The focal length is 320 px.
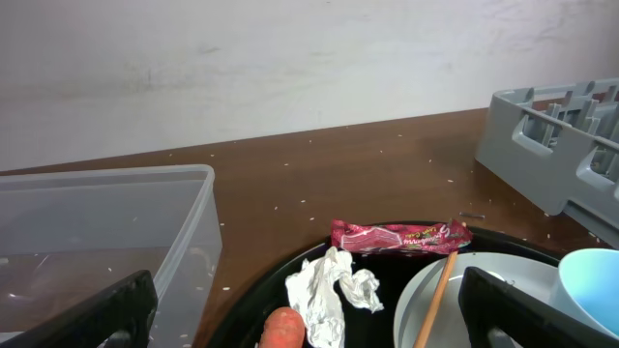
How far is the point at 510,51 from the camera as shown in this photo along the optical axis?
2.067 feet

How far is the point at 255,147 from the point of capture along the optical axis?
0.586m

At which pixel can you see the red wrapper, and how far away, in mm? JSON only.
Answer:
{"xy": [398, 237], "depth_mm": 311}

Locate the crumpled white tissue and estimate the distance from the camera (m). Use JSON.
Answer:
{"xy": [318, 287], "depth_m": 0.274}

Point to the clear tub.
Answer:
(97, 232)

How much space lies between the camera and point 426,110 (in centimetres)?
66.3

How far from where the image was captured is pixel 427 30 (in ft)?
1.914

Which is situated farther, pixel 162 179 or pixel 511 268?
pixel 162 179

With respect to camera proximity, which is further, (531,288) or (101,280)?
(101,280)

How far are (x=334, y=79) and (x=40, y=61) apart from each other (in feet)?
1.612

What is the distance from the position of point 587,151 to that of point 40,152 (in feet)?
2.684

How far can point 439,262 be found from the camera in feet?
0.925

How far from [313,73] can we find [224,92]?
168 millimetres

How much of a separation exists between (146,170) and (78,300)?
0.468ft

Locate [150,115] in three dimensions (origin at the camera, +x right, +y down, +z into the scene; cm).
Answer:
(-29.3, -10.9, 57.2)

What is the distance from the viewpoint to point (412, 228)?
1.044ft

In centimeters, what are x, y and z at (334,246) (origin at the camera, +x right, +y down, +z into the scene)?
(2.3, 7.0, 31.0)

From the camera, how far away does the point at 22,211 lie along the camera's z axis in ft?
1.117

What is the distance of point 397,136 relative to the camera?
1.908ft

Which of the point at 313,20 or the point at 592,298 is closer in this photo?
the point at 592,298
